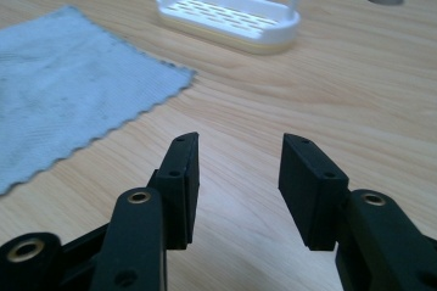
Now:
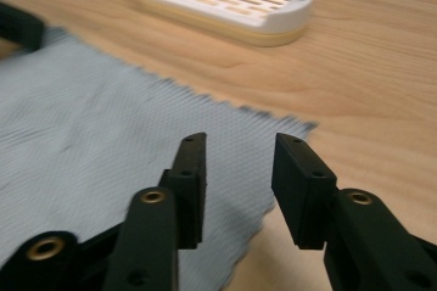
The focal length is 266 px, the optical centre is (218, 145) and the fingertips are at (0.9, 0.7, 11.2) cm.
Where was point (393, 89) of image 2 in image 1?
[359, 87]
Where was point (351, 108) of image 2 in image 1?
[326, 99]
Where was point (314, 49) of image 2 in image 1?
[300, 58]
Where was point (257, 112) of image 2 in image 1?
[253, 98]
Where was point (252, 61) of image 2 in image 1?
[250, 64]
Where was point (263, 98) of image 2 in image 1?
[258, 89]
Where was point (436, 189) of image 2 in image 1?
[388, 152]
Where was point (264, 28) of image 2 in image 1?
[260, 40]
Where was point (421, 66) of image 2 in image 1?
[382, 73]
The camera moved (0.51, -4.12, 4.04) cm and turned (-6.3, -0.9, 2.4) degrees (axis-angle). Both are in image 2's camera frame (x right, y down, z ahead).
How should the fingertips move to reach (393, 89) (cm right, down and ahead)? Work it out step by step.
Match in image 1: (359, 87)
Lens distortion: small
Without the rotation = (359, 87) rotated by (6.3, 0.9, -2.4) degrees = (366, 49)
Parallax in y = 49 - 89 = -40 px
Pixels from centre = 49 - 145 = -96 px
Depth = (focal length * move down - pixels from centre * move ahead) / parallax = (266 * (-4.12) - (-96) * 4.04) / (-40) = (-1095.92 - (-387.84)) / (-40) = -708.08 / (-40) = 17.7 cm
Right of the camera ~ 11.8 cm
Down from the camera ~ -3.8 cm
From the fingertips = (right, down, depth) - fingertips = (11.8, -3.8, 17.7) - (0.9, 0.7, 11.2) = (10.9, -4.5, 6.5) cm
Between the fingers? no
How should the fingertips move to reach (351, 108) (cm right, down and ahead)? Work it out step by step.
Match in image 1: (326, 99)
Lens distortion: small
Without the rotation = (326, 99) rotated by (6.3, 0.9, -2.4) degrees = (331, 63)
Parallax in y = 63 - 108 = -45 px
Pixels from centre = 63 - 145 = -82 px
Depth = (focal length * move down - pixels from centre * move ahead) / parallax = (266 * (-4.12) - (-82) * 4.04) / (-45) = (-1095.92 - (-331.28)) / (-45) = -764.64 / (-45) = 17.0 cm
Right of the camera = (x - centre x) * depth / focal length = (351 - 218) * 17.0 / 266 = 8.5 cm
Down from the camera = (y - centre y) * depth / focal length = (108 - 145) * 17.0 / 266 = -2.4 cm
From the fingertips = (right, down, depth) - fingertips = (8.5, -2.4, 17.0) - (0.9, 0.7, 11.2) = (7.6, -3.1, 5.8) cm
Between the fingers? no
